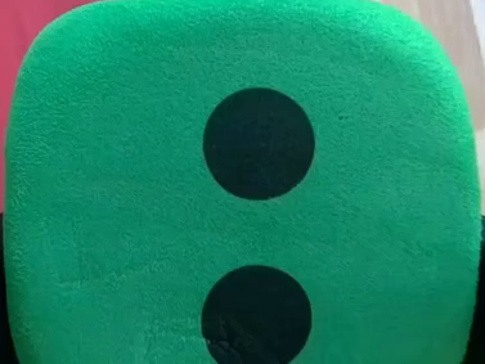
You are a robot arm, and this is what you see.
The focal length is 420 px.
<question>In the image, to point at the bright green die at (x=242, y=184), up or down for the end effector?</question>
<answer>Up, as the camera sees it.</answer>
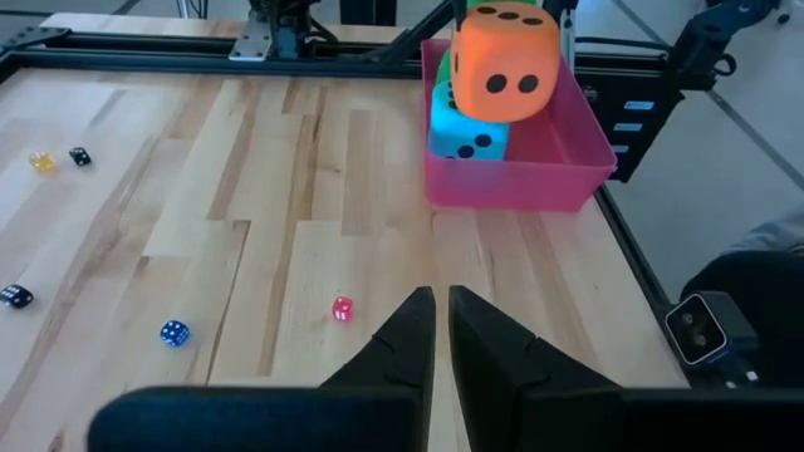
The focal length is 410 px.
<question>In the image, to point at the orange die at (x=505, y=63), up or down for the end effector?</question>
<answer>Up, as the camera sees it.</answer>
